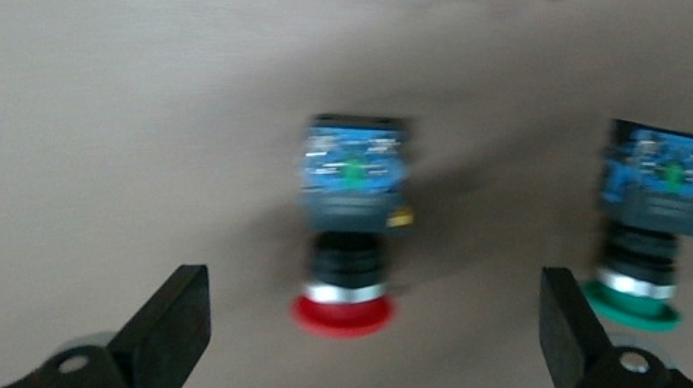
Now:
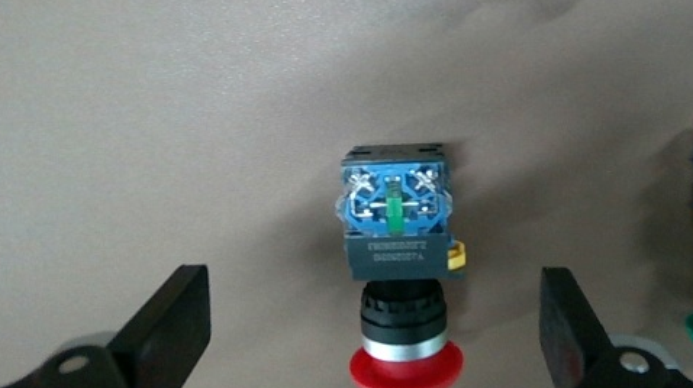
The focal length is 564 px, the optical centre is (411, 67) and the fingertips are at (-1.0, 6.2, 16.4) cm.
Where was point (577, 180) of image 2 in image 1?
[507, 160]
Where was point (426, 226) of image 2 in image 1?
[380, 187]
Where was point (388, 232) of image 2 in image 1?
[345, 188]
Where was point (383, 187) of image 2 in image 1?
[344, 149]
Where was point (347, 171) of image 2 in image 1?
[312, 132]
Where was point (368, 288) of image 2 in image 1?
[317, 237]
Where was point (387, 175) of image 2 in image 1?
[350, 139]
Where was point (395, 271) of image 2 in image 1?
[346, 223]
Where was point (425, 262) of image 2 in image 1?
[375, 218]
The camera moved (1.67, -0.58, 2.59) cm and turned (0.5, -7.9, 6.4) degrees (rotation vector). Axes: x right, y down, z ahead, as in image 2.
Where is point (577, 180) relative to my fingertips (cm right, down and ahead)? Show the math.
Match in image 1: (507, 160)
Lens distortion: small
Corrected for the turn = (507, 160) rotated by (-0.5, 7.9, -6.4) degrees = (600, 152)
Shift in y = 152 - 180 = -28 px
Pixels from centre = 152 - 67 = 85 px
Depth = (focal length × move down - pixels from centre × move ahead) / shift = (564 × (-0.58) - 85 × 2.59) / (-28) = (-327.12 - 220.15) / (-28) = -547.27 / (-28) = 19.5 cm
Right of the camera = (x - centre x) × depth / focal length = (577 - 411) × 19.5 / 564 = 5.7 cm
Down from the camera = (y - centre y) × depth / focal length = (180 - 67) × 19.5 / 564 = 3.9 cm
Offset = (right, down, depth) - fingertips = (5.7, 3.9, 19.5) - (-1.0, 6.2, 16.4) = (6.7, -2.3, 3.1) cm
If I closed now, would that point be between the fingertips? no
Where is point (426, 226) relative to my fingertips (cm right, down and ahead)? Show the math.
Match in image 1: (380, 187)
Lens distortion: small
Corrected for the turn = (380, 187) rotated by (-0.5, 7.9, -6.4) degrees = (472, 191)
Shift in x = 472 - 426 = 46 px
Pixels from centre = 472 - 411 = 61 px
Depth = (focal length × move right - pixels from centre × move ahead) / shift = (564 × 1.67 - 61 × 2.59) / 46 = (941.88 - 157.99) / 46 = 783.89 / 46 = 17.0 cm
Right of the camera = (x - centre x) × depth / focal length = (426 - 411) × 17.0 / 564 = 0.5 cm
Down from the camera = (y - centre y) × depth / focal length = (226 - 67) × 17.0 / 564 = 4.8 cm
Offset = (right, down, depth) - fingertips = (0.5, 4.8, 17.0) - (-1.0, 6.2, 16.4) = (1.5, -1.4, 0.6) cm
If I closed now, would that point be between the fingertips? maybe
